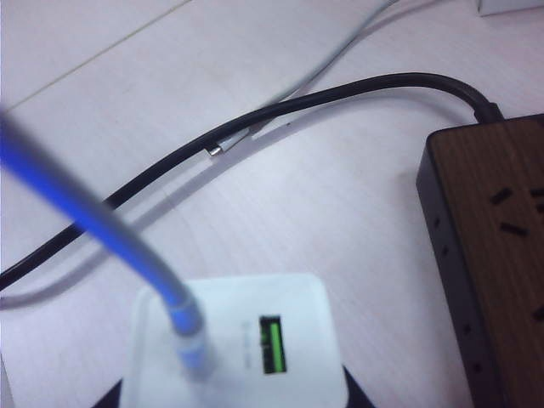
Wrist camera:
How much distance separates the camera from the green-lit port, in centimeters?
Answer: 7.8
How long is the green-lit port, in centimeters?
Answer: 1.1
